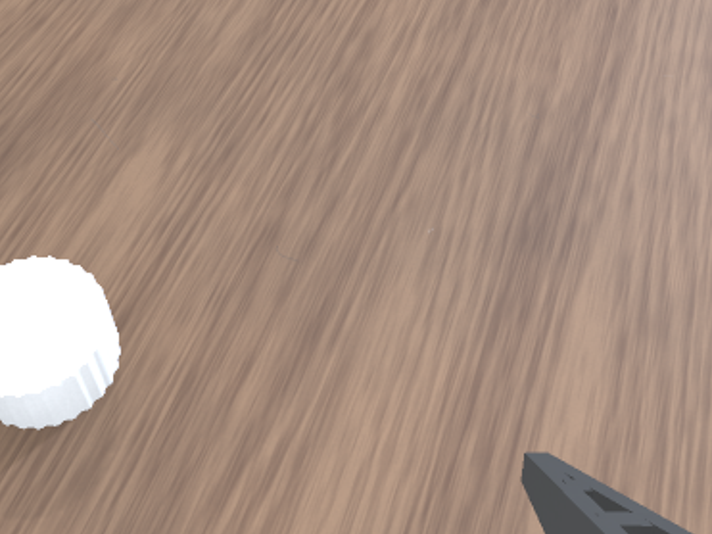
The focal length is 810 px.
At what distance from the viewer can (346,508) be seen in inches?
6.57

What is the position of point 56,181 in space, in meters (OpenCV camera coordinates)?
(-0.081, -0.023, 0.211)

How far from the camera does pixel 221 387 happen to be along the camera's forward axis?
180mm

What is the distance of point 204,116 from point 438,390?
10.4 cm

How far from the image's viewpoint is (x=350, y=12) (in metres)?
0.258

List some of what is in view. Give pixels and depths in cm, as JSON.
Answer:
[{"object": "cap", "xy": [33, 342], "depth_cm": 16.5}]

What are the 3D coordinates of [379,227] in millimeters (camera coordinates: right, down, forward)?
(6, -10, 209)

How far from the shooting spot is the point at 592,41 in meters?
0.255

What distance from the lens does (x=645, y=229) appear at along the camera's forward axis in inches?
8.41

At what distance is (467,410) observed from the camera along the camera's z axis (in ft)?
0.595

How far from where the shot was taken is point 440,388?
7.24 inches

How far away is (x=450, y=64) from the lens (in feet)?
0.807
